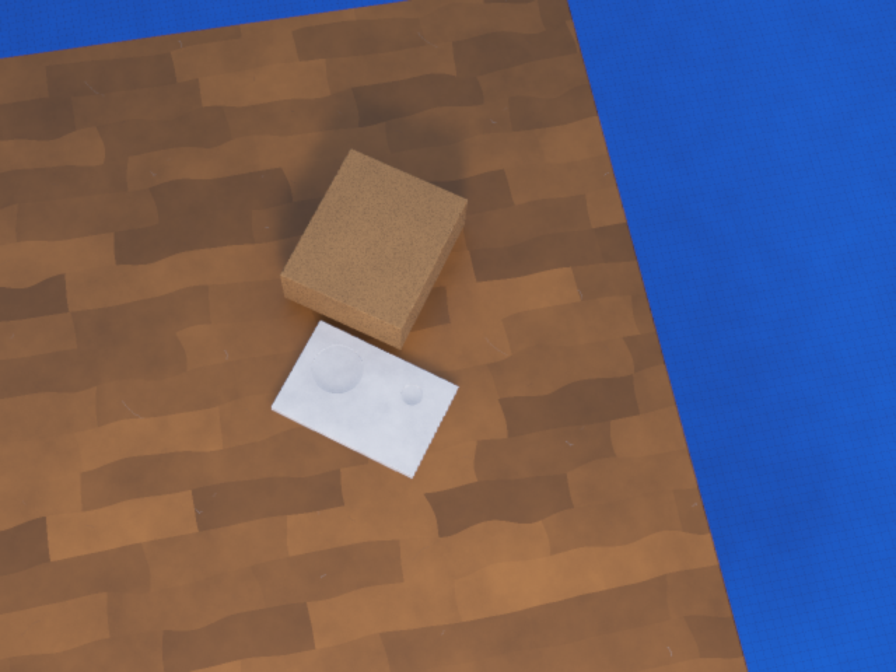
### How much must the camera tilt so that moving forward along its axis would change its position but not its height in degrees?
70 deg

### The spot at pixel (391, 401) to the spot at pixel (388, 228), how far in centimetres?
16.5 cm

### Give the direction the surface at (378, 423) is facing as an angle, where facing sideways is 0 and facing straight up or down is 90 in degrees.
90 deg

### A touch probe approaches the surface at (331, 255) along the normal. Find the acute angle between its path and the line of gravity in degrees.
0 deg

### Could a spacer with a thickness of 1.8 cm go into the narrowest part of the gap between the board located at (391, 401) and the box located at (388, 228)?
no

